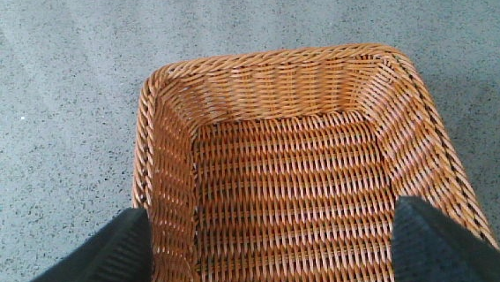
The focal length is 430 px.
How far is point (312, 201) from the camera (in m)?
0.37
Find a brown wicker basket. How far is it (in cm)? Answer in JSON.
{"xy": [277, 158], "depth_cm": 39.6}
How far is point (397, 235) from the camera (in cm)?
10.9
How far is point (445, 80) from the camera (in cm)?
47.9
